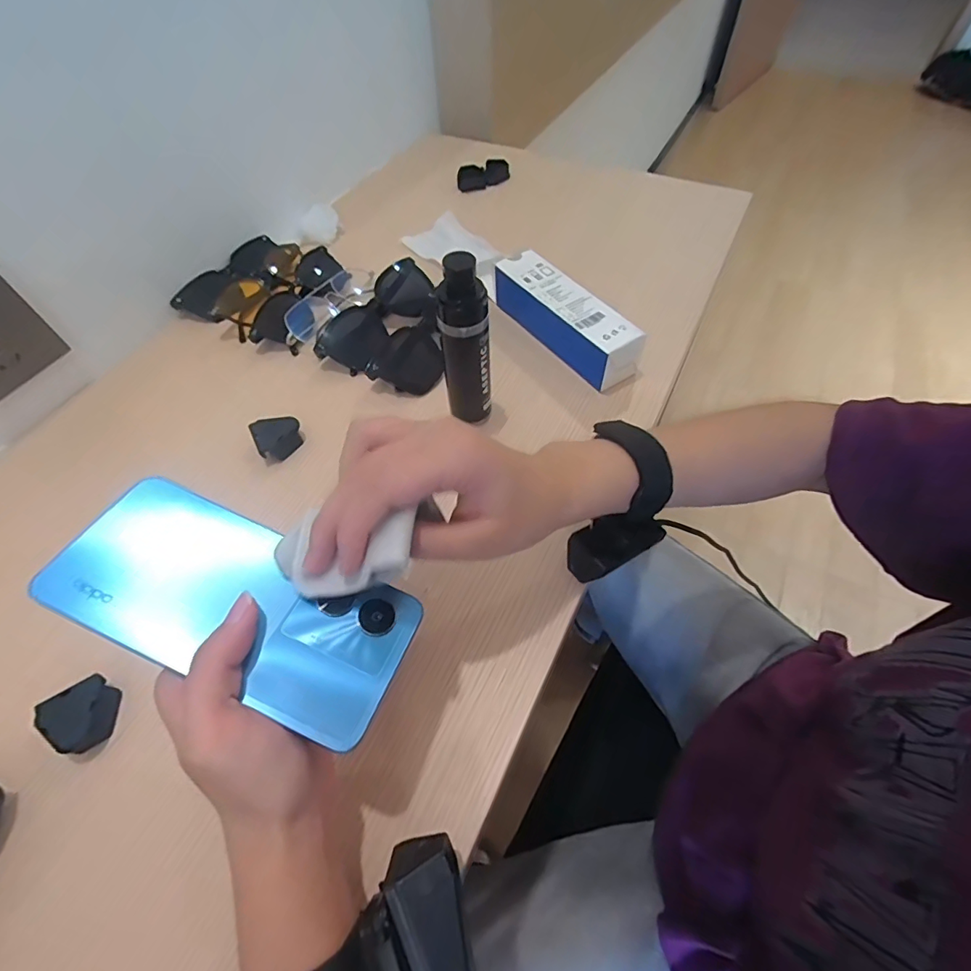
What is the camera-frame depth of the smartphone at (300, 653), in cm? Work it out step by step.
Opposite edges: (76, 536), (388, 688)
Real size across the view ~ 16.4 cm
Apparent size = sqrt((388 - 76)**2 + (688 - 536)**2) = 347 px
Focal length ~ 480 px
Distance = focal length * real size / apparent size = 480 * 16.4 / 347 = 22.7 cm
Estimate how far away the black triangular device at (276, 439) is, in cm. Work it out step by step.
Opposite edges: (251, 438), (304, 438)
Real size across the view ~ 4.4 cm
Apparent size = 304 - 251 = 53 px
Distance = focal length * real size / apparent size = 480 * 4.4 / 53 = 39.8 cm
